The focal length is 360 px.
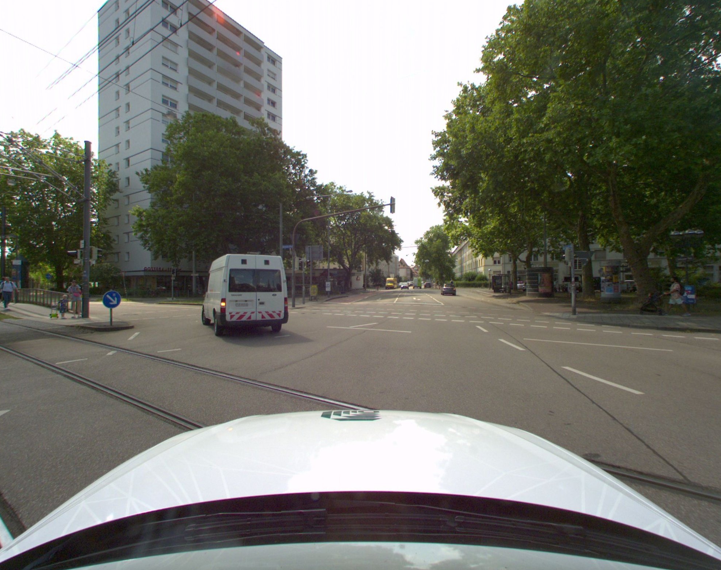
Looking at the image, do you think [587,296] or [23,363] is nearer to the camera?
[23,363]

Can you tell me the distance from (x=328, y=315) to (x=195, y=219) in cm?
2606

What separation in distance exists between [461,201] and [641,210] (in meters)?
14.5

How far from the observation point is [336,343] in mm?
8664

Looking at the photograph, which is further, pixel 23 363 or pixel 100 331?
pixel 100 331

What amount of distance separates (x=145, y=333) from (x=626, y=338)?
13785 millimetres

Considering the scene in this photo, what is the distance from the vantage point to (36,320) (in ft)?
49.2

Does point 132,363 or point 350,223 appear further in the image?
point 350,223

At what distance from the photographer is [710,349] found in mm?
8059

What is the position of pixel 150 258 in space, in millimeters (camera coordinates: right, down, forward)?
(-28843, -3520, 47386)

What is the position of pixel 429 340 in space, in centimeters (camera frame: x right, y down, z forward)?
(171, 136, 901)

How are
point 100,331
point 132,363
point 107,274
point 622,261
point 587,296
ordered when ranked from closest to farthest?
point 132,363 → point 100,331 → point 622,261 → point 587,296 → point 107,274

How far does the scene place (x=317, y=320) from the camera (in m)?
13.7

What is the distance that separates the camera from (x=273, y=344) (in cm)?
876

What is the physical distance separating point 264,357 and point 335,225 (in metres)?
54.1

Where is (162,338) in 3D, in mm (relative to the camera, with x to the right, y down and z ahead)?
(-5530, 1462, 9713)

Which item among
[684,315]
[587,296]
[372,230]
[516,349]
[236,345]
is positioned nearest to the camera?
[516,349]

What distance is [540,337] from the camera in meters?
9.56

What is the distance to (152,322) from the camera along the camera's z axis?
46.0 feet

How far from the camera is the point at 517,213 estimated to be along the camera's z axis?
34155mm

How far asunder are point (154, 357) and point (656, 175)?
35907 mm

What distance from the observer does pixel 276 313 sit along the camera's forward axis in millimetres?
9820

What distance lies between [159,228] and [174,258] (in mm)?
6844
